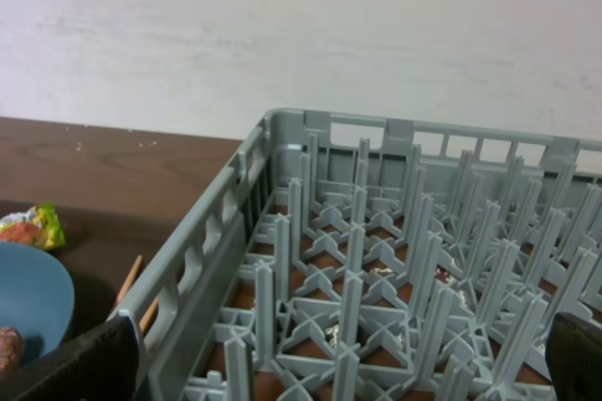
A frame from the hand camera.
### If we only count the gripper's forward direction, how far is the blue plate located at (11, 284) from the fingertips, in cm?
16.3 centimeters ahead.

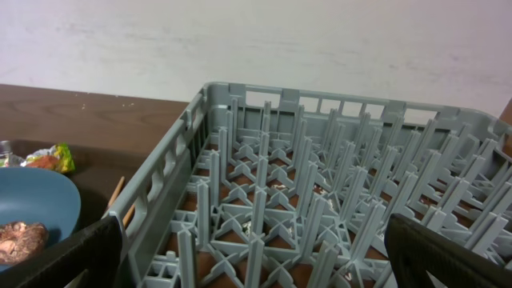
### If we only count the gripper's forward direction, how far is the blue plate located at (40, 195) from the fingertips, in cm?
16.3 centimeters ahead.

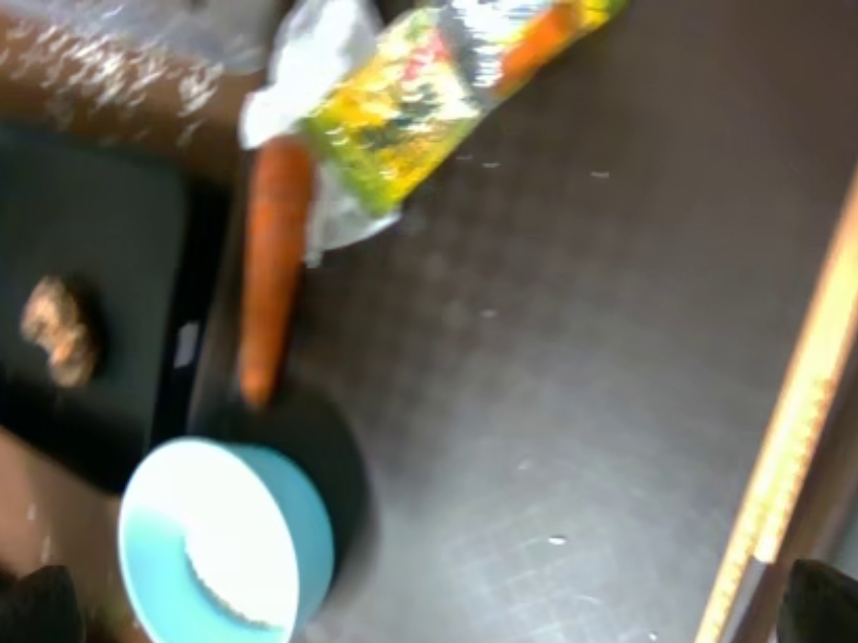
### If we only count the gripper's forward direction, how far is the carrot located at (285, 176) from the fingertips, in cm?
25.4 centimeters ahead.

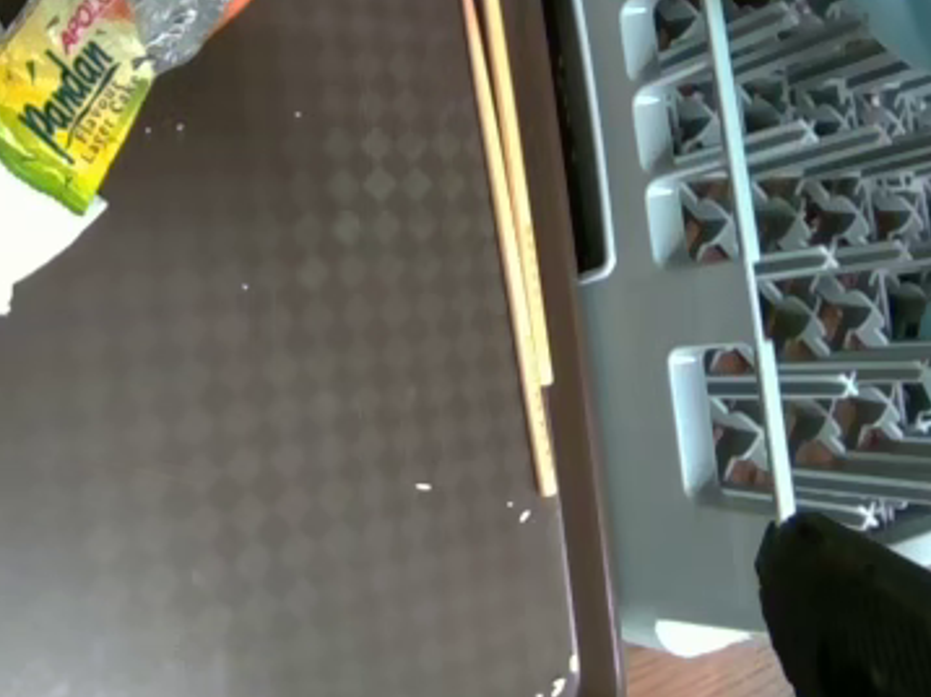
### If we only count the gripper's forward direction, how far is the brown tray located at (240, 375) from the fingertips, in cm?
19.7 centimeters ahead.

